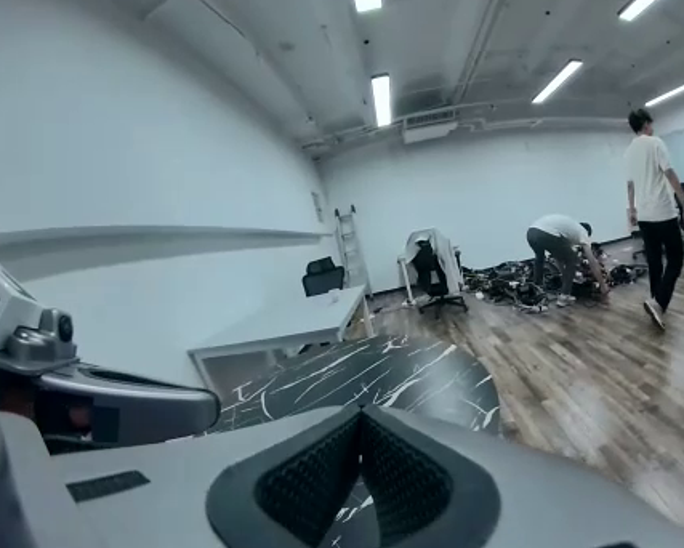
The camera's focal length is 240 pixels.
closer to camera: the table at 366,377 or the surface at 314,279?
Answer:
The table at 366,377.
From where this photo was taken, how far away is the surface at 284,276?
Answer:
2.67 meters.
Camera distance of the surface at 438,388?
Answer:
0.50 meters.
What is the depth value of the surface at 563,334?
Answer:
1.53 meters.
